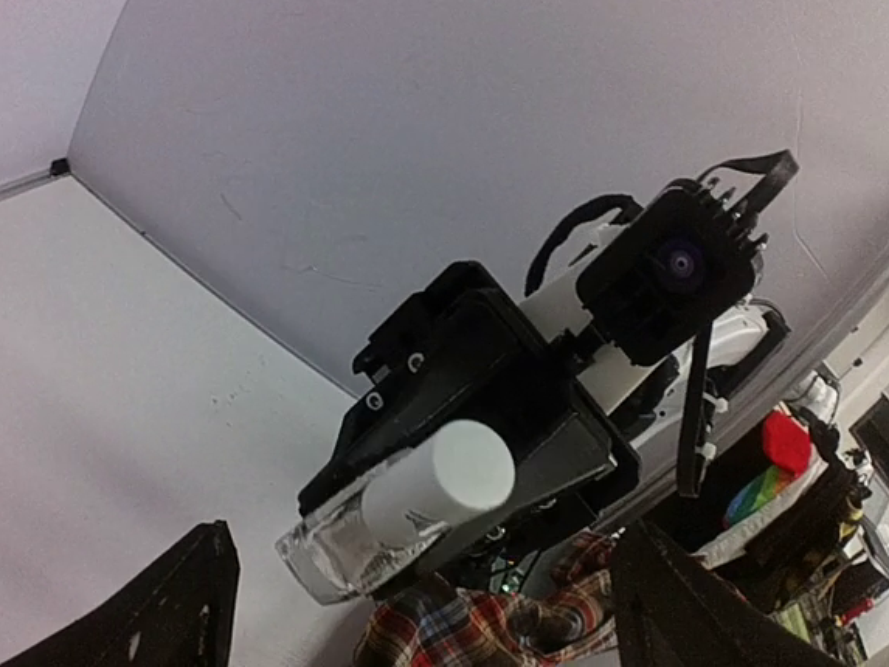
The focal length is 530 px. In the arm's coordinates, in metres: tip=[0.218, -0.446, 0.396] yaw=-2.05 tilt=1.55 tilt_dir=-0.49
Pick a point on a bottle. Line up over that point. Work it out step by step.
Bottle: pixel (348, 546)
Spot straight below the gripper: (424, 558)
Offset right in the picture ≈ -0.014 m
Offset up in the picture ≈ 0.001 m
Picture right, in the arm's axes = (cos(yaw), sin(yaw)) = (cos(-2.05), sin(-2.05)) = (-0.461, -0.887)
Picture up, in the arm's axes = (-sin(yaw), cos(yaw)) = (0.887, -0.461)
Move = offset right · picture right + offset up · picture up = -0.014 · (-0.461, -0.887) + 0.001 · (0.887, -0.461) = (0.007, 0.012) m
Goal = tip + move = (0.218, -0.446) + (0.007, 0.012) = (0.225, -0.434) m
Length of the move = √(0.007² + 0.012²) = 0.014 m
Lined up before the move (within 0.02 m)? 0.014 < 0.02, so yes
